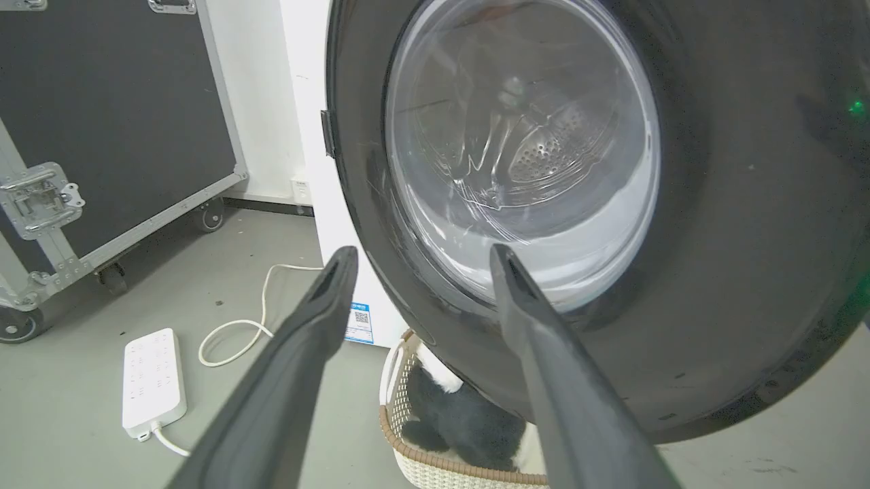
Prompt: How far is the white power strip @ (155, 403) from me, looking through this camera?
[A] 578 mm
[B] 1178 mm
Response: A

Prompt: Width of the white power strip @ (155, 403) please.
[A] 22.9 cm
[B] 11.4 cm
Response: B

